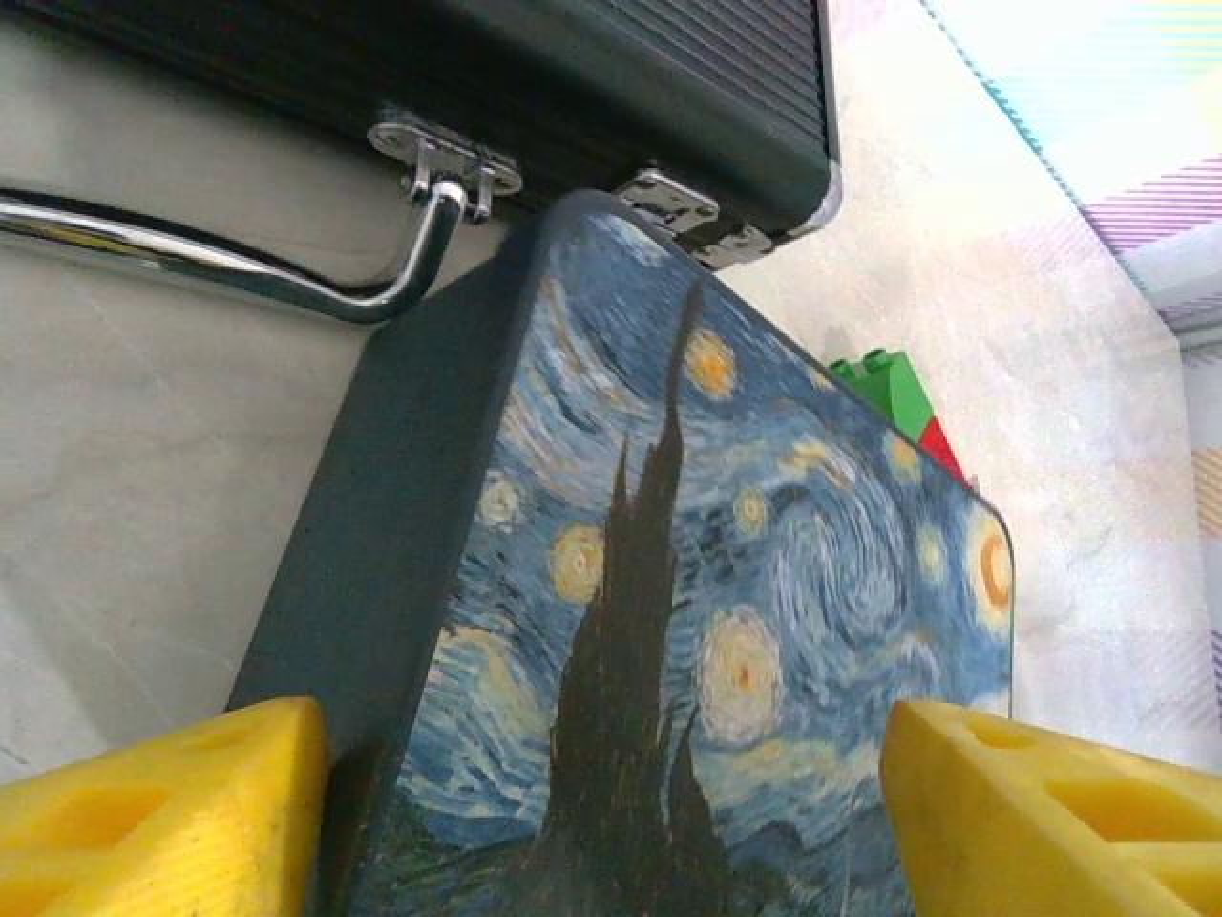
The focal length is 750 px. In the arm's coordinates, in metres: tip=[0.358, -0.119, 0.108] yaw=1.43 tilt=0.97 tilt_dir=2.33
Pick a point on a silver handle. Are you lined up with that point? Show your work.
Silver handle: pixel (230, 266)
Where the gripper would land if it went straight down: (554, 738)
Offset right in the picture ≈ -0.031 m
Offset up in the picture ≈ 0.085 m
Picture right, in the arm's axes = (cos(yaw), sin(yaw)) = (cos(1.43), sin(1.43)) = (0.140, 0.990)
Picture up, in the arm's axes = (-sin(yaw), cos(yaw)) = (-0.990, 0.140)
Move = offset right * picture right + offset up * picture up = -0.031 * (0.140, 0.990) + 0.085 * (-0.990, 0.140) = (-0.088, -0.019) m
Target = tip + move = (0.358, -0.119) + (-0.088, -0.019) = (0.270, -0.138) m
Distance to move = sqrt((-0.088)^2 + (-0.019)^2) = 0.090 m
Lined up (within 0.02 m)? 0.090 >= 0.02, so no
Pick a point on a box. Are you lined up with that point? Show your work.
Box: pixel (764, 631)
Where the gripper would land if it went straight down: (554, 738)
Offset right in the picture ≈ 0.045 m
Offset up in the picture ≈ 0.015 m
Picture right, in the arm's axes = (cos(yaw), sin(yaw)) = (cos(1.43), sin(1.43)) = (0.140, 0.990)
Picture up, in the arm's axes = (-sin(yaw), cos(yaw)) = (-0.990, 0.140)
Move = offset right * picture right + offset up * picture up = 0.045 * (0.140, 0.990) + 0.015 * (-0.990, 0.140) = (-0.009, 0.047) m
Target = tip + move = (0.358, -0.119) + (-0.009, 0.047) = (0.349, -0.072) m
Distance to move = sqrt((-0.009)^2 + 0.047^2) = 0.048 m
Lined up (within 0.02 m)? 0.048 >= 0.02, so no
